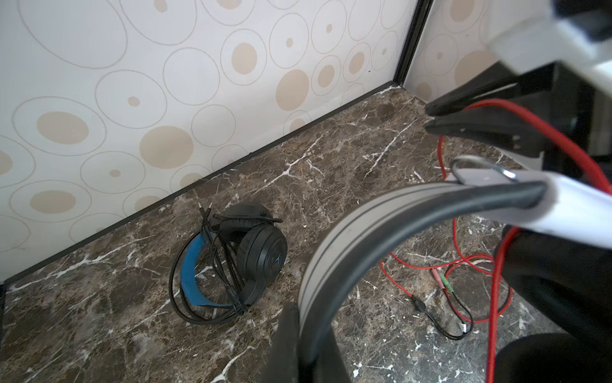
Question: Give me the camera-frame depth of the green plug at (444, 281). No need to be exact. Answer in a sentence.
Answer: The green plug at (444, 281) appears at a camera distance of 40 cm.

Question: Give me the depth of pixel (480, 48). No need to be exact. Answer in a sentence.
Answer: Pixel (480, 48) appears at a camera distance of 56 cm.

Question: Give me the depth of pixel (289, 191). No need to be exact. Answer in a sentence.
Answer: Pixel (289, 191) appears at a camera distance of 52 cm.

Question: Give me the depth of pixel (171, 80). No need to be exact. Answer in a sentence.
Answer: Pixel (171, 80) appears at a camera distance of 40 cm.

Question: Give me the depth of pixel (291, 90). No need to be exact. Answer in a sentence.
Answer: Pixel (291, 90) appears at a camera distance of 57 cm.

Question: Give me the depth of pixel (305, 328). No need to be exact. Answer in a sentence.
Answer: Pixel (305, 328) appears at a camera distance of 7 cm.

